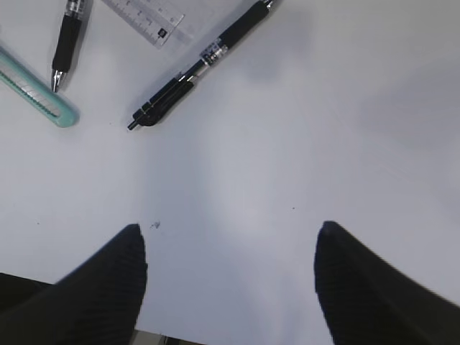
Estimate the distance from the fingertips to the ruler. Report lengths in cm. A rough figure will do. Say it as you would aloud. Answer: Seventeen centimetres
Is the pen seen at [154, 111] beyond where the jaws end up after a 6 centimetres advance along their pointing direction? Return a boolean. Answer: True
How far laterally do the gripper fingers have to travel to be aligned with the pen seen at [154, 111] in cm? A rough figure will do. Say it as you would aloud. Answer: Left by five centimetres
